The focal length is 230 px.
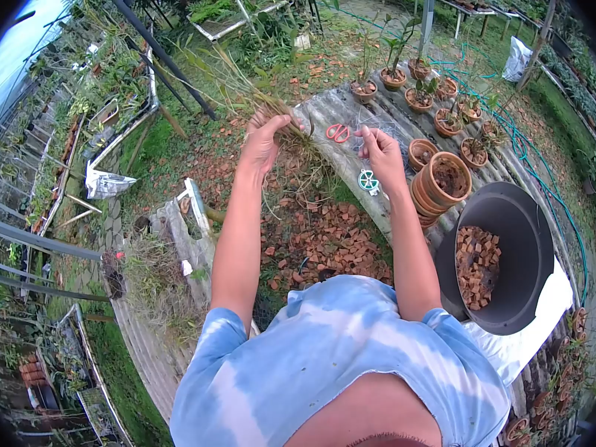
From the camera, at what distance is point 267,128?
357 mm

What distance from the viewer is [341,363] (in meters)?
0.19

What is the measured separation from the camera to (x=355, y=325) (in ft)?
0.86

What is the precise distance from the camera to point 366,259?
4.587ft

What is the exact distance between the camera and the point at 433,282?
0.36m

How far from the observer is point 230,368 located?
0.719 ft

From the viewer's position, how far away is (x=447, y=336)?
245 mm

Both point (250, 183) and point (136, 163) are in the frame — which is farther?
point (136, 163)

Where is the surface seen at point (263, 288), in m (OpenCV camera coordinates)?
(-0.231, 0.431, 1.467)

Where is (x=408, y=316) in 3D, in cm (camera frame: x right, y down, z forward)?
(20.9, 17.5, 37.2)

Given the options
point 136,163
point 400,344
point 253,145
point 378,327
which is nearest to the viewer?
point 400,344

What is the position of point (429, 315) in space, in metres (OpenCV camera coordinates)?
(0.220, 0.152, 0.316)

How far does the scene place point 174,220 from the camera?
3.515ft

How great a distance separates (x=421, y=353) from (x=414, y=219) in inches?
10.00

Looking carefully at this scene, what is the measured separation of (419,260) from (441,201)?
0.890ft

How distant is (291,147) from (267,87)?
189.7cm

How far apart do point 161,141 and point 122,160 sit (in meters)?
0.61

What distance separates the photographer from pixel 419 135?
36.97 inches

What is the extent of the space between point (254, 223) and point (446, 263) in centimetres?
77.3

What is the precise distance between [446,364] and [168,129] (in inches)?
109.09

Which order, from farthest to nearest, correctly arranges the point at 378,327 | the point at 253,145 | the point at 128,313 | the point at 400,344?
1. the point at 128,313
2. the point at 253,145
3. the point at 378,327
4. the point at 400,344

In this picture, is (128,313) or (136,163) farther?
(136,163)

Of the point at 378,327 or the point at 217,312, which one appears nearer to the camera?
the point at 378,327
